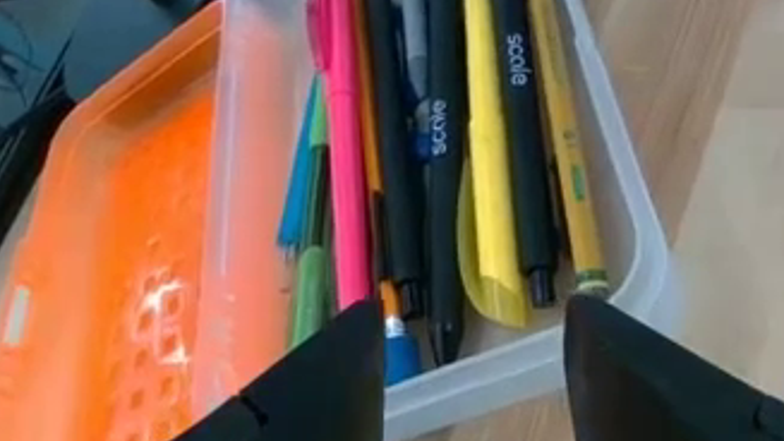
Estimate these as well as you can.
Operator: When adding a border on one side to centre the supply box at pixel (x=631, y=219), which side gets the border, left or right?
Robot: right
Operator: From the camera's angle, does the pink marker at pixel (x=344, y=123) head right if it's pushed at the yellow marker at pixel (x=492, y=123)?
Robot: yes
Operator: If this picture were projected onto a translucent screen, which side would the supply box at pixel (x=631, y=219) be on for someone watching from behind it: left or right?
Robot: left
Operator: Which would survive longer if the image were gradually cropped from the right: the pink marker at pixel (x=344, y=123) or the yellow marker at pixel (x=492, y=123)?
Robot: the pink marker
